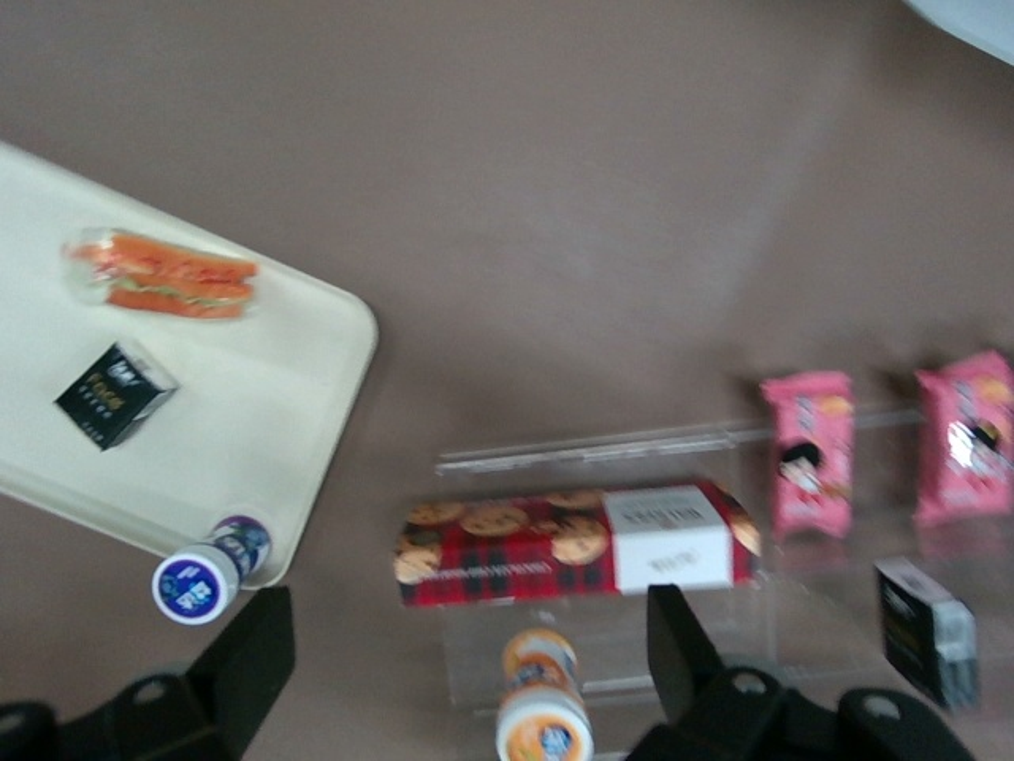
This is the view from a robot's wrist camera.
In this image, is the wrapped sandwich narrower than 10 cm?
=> Yes.
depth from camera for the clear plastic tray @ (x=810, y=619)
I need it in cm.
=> Roughly 51.5 cm.
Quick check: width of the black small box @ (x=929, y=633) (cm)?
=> Roughly 5.5 cm.
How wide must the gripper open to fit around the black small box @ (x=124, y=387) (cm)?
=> Roughly 7.5 cm.
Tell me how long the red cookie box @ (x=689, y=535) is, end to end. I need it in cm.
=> Roughly 23.5 cm.
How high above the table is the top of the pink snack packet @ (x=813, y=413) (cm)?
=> Roughly 6.7 cm.
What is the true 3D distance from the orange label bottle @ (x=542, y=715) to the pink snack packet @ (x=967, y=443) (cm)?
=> Roughly 34.7 cm.
